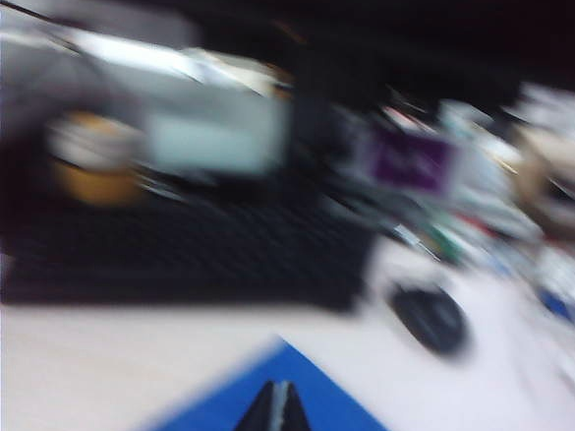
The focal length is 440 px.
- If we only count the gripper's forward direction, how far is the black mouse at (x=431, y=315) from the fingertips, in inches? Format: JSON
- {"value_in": 11.2}
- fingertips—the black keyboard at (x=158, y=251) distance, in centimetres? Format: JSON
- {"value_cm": 40.4}
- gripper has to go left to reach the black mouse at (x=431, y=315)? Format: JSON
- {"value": false}
